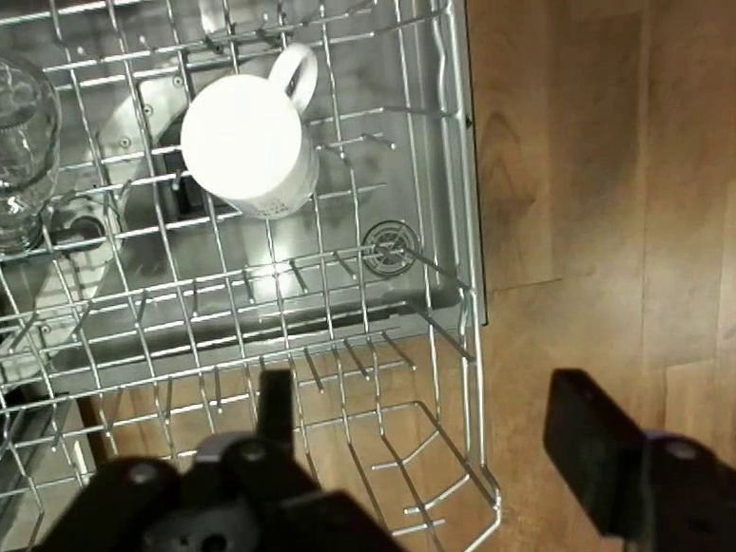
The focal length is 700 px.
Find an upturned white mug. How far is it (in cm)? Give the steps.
Pixel: (242, 143)
Edge pixels: (180, 133), (307, 131)
Size in pixels = sqrt((307 - 180)^2 + (133 - 131)^2) = 127 px
Physical size ≈ 8.3 cm
Depth = focal length * physical size / size in pixels = 700 * 8.3 / 127 = 45.7 cm
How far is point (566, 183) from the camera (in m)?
1.19
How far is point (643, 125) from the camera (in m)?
1.17
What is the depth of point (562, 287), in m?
1.26
